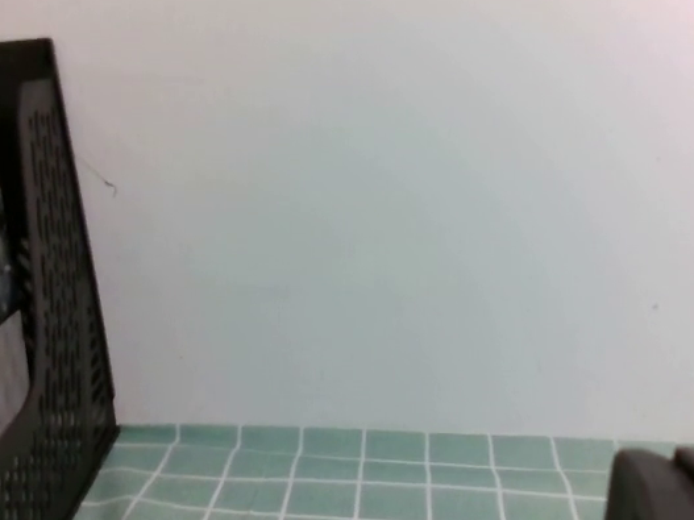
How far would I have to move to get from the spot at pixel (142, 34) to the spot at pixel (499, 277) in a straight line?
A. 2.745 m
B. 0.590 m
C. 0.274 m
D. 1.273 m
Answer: C
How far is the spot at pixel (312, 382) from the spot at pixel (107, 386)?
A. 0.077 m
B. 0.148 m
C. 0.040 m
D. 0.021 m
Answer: B
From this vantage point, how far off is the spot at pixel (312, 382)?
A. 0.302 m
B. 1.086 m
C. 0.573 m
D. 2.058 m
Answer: C
